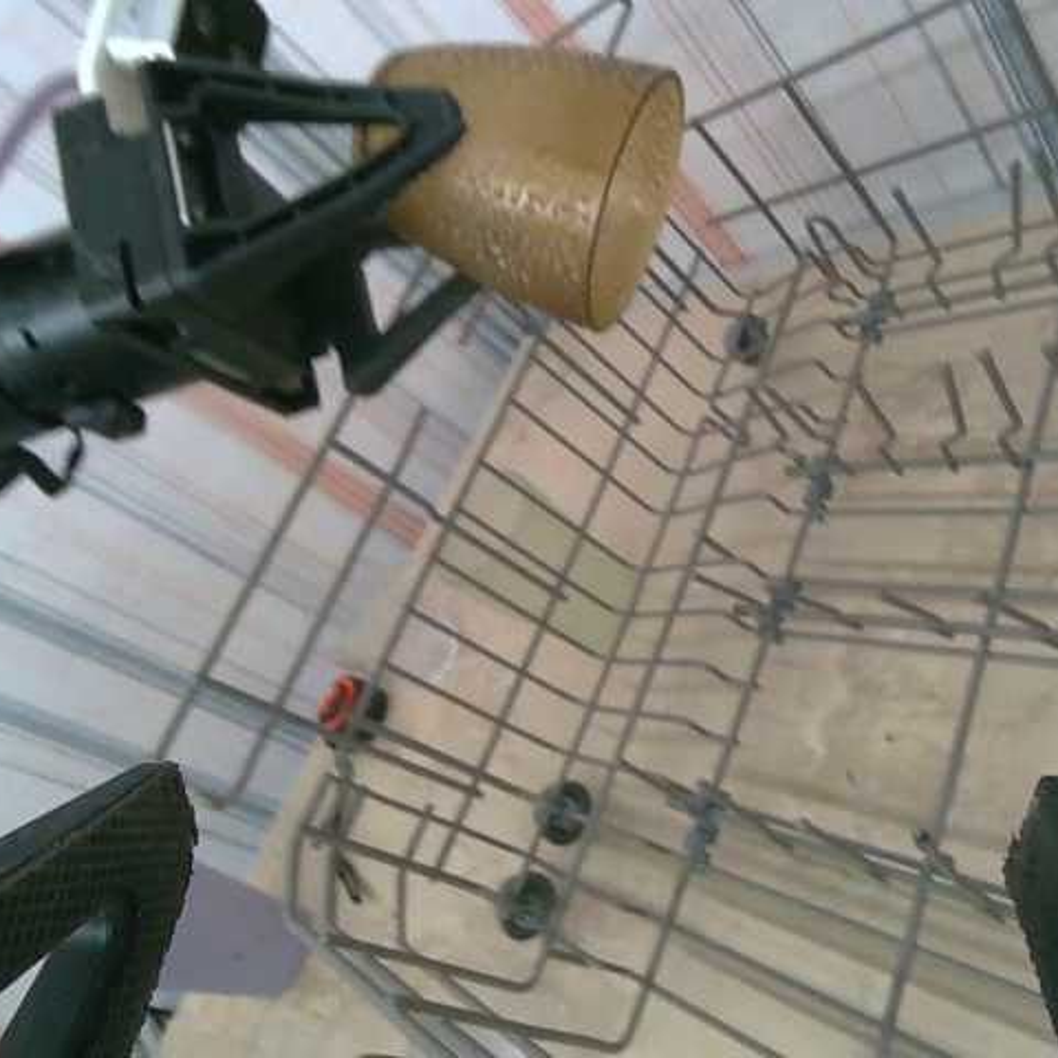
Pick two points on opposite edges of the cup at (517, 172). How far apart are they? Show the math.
Actual size ≈ 6.4 cm
Endpoints: (496, 292), (540, 46)
Size in pixels = √((540 − 496)² + (292 − 46)²) = 250 px
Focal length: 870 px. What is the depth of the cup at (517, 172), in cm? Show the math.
Depth = focal length × actual size ÷ size in pixels = 870 × 6.4 ÷ 250 = 22.3 cm
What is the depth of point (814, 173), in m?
0.621
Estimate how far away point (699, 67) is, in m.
0.584
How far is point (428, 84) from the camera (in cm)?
22.8
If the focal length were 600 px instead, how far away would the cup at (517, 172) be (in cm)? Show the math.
Depth = focal length × actual size ÷ size in pixels = 600 × 6.4 ÷ 250 = 15.4 cm
